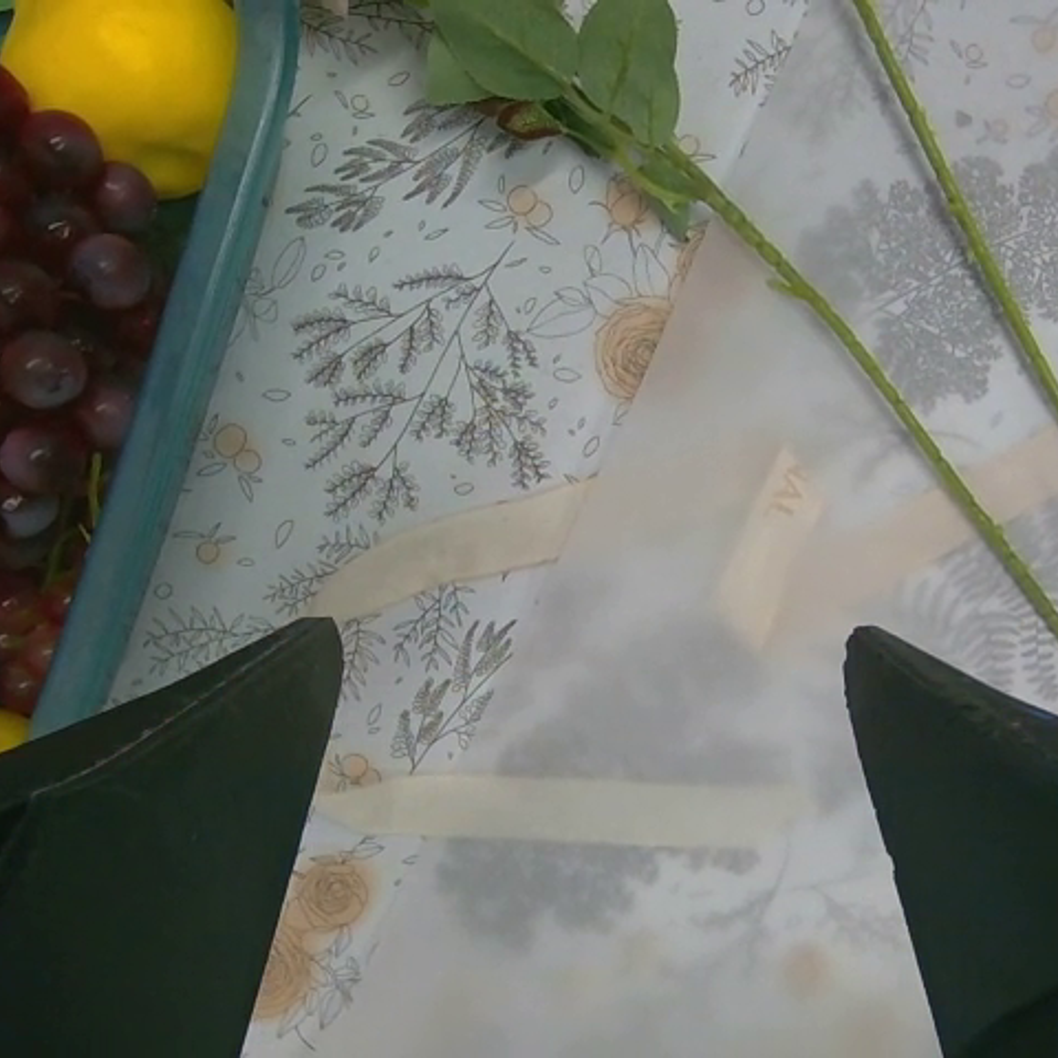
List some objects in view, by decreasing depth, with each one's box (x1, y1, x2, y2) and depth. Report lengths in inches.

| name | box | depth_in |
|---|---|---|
| beige masking tape strip | [315, 776, 813, 849] | 13.1 |
| beige masking tape strip | [716, 447, 824, 648] | 12.8 |
| beige masking tape strip | [309, 481, 589, 622] | 12.7 |
| yellow lemon | [0, 0, 238, 198] | 9.6 |
| blue tray | [31, 0, 300, 736] | 9.1 |

